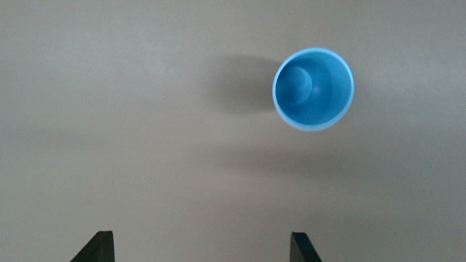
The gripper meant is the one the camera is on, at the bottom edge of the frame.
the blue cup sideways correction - Right 0.133 metres.
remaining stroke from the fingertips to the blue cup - 0.243 metres.
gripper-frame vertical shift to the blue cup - Up 0.113 metres.
